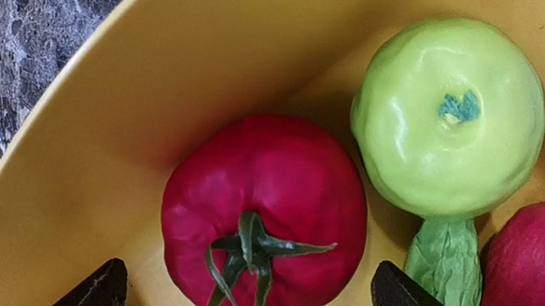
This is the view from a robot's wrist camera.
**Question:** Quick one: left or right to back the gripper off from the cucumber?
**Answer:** left

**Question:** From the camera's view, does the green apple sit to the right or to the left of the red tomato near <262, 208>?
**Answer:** right

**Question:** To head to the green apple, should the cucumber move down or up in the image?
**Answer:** up

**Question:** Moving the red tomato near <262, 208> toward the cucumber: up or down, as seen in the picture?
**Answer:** down

